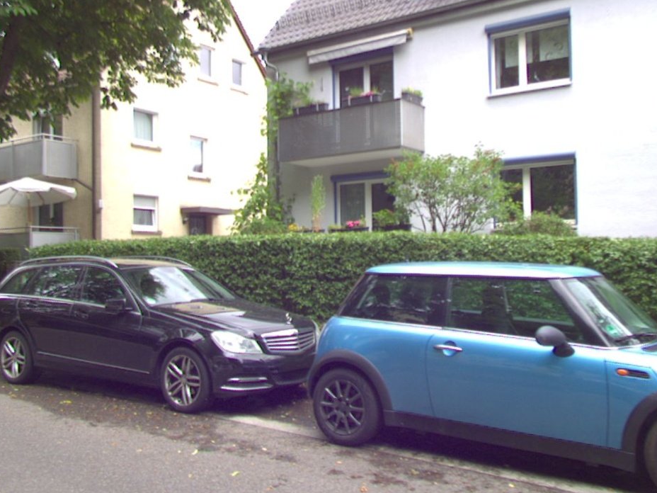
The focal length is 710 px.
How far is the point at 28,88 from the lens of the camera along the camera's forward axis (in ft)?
51.7

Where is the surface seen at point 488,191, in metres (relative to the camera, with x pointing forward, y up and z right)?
(12.97, 0.98, 2.92)

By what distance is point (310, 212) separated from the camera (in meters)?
18.0

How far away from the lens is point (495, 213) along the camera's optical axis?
12697 millimetres

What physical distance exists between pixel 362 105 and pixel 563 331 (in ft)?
38.5

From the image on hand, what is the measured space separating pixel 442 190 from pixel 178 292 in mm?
5878

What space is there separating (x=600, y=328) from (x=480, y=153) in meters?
10.2

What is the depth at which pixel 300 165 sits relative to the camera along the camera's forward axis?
1725cm

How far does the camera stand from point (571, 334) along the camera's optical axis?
14.9 feet

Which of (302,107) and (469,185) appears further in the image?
(302,107)

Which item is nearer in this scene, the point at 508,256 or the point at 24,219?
the point at 508,256

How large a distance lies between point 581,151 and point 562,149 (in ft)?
1.28

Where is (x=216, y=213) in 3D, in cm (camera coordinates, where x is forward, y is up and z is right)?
(2585, 118, -409)

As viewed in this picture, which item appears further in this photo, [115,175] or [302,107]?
[115,175]

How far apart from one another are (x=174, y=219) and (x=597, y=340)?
22.1 meters

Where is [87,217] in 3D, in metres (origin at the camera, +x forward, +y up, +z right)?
(23.15, 0.94, -7.96)

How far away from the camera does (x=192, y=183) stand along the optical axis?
26.2 m

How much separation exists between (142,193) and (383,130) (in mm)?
11548

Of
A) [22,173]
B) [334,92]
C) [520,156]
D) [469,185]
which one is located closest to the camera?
[469,185]

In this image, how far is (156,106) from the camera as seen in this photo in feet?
81.5

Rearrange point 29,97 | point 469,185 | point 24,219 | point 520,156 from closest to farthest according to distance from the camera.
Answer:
point 469,185, point 520,156, point 29,97, point 24,219

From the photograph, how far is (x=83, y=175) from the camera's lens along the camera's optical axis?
2332cm

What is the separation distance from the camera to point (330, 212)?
57.9 feet
